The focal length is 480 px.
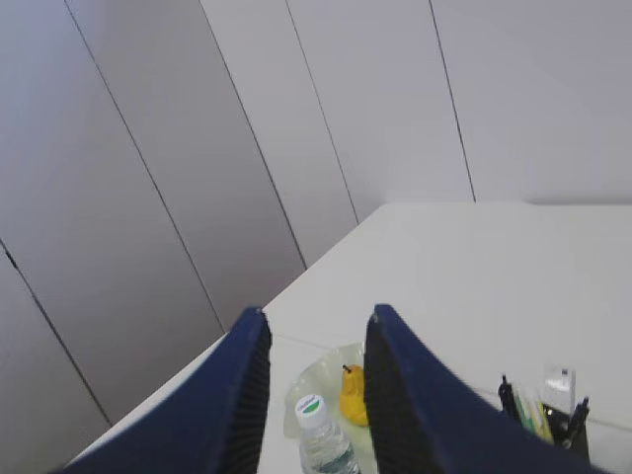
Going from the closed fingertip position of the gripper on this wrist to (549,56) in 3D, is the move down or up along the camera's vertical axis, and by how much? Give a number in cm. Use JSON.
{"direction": "up", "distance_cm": 35.6}

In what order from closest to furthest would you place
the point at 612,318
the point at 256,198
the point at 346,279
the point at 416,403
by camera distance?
1. the point at 416,403
2. the point at 612,318
3. the point at 346,279
4. the point at 256,198

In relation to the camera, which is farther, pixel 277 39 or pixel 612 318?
pixel 277 39

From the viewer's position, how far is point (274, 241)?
179.5cm

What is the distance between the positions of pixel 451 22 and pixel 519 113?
0.837 ft

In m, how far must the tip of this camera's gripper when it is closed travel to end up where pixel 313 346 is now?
0.831

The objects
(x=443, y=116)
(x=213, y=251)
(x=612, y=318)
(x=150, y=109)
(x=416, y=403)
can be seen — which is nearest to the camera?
(x=416, y=403)

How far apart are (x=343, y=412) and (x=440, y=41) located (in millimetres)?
858

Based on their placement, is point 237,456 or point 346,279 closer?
point 237,456

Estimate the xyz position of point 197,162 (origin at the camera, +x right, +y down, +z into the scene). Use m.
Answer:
(-0.385, -0.178, 1.552)

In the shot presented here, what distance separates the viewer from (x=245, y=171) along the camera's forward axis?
1.697 meters

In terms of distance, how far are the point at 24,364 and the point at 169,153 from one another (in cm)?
67.8

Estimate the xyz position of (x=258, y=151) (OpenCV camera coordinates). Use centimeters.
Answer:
(-21.6, -24.0, 174.1)

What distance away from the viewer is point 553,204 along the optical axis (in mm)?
1139

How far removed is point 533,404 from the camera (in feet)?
1.695

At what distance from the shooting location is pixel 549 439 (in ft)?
1.674

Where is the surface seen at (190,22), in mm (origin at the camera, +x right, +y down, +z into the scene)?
(-404, -618, 1538)

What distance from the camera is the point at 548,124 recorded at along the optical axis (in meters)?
1.068

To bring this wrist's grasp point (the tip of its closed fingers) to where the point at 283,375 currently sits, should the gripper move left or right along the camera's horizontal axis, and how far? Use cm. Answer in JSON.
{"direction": "left", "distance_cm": 6.0}

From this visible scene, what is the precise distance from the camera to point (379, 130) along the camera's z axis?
4.524ft

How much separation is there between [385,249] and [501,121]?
0.403m

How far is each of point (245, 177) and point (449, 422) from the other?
65.28 inches

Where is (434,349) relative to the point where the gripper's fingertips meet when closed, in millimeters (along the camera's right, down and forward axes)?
(194, 193, 689)

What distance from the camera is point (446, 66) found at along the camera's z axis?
45.53 inches

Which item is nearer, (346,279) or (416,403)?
(416,403)

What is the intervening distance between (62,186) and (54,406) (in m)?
0.560

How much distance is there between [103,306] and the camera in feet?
4.357
